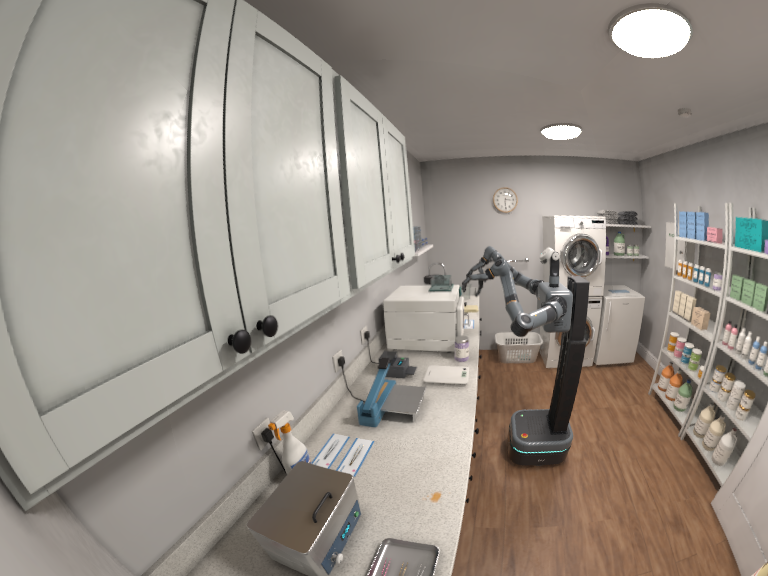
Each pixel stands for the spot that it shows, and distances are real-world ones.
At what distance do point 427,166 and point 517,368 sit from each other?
103.58 inches

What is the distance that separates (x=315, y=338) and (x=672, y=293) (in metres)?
2.904

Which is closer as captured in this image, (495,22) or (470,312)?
(495,22)

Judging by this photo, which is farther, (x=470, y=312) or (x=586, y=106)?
(x=470, y=312)

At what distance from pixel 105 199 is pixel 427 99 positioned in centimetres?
174.8

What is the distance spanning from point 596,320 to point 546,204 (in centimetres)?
145.8

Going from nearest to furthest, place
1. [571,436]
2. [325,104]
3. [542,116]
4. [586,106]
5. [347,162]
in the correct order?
[325,104], [347,162], [586,106], [571,436], [542,116]

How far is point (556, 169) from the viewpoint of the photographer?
2834 millimetres

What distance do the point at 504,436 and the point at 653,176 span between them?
3.273 metres

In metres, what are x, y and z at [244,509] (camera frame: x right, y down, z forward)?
(-0.424, 0.674, 0.632)

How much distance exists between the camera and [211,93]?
0.278 m

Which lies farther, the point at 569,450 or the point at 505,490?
the point at 569,450

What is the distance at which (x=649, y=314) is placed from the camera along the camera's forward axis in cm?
249.5

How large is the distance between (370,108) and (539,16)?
739mm

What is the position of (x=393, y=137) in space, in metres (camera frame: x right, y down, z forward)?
(0.040, -0.630, 1.106)

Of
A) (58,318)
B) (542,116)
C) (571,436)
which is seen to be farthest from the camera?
(542,116)

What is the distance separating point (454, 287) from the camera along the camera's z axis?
1.867 meters

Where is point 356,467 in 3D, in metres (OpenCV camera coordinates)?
(-0.093, 0.605, 0.850)

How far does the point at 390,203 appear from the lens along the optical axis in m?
1.027

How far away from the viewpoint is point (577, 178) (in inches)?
109.06

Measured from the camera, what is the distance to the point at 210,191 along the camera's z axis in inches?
12.06

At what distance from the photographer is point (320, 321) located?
1188mm

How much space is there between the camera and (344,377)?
132.9 cm
